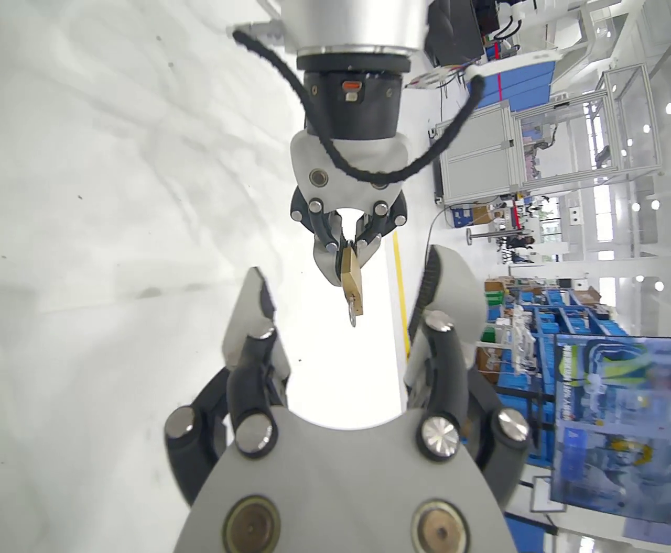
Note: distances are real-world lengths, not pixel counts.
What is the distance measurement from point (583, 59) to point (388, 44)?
338.50 inches

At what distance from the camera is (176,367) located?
0.201m

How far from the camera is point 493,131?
2.713m

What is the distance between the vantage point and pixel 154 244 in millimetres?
195

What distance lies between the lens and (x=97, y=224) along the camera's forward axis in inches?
6.56

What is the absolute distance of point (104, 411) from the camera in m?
0.160

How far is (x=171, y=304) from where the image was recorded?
20.2 cm

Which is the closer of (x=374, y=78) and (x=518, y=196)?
(x=374, y=78)

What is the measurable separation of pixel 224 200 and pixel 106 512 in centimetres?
26.6

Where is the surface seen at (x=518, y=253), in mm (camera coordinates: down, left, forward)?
(-306, -4144, 5846)

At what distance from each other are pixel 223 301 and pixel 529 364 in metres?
3.231

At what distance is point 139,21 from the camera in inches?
7.35

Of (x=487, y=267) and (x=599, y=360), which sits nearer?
(x=599, y=360)

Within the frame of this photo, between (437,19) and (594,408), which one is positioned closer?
(594,408)

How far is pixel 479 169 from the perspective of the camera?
110.81 inches

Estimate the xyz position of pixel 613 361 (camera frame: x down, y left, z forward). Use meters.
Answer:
(0.612, -1.727, 1.493)

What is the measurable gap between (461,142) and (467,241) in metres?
2.066

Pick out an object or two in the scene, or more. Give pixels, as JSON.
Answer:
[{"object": "silver key", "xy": [353, 311]}]
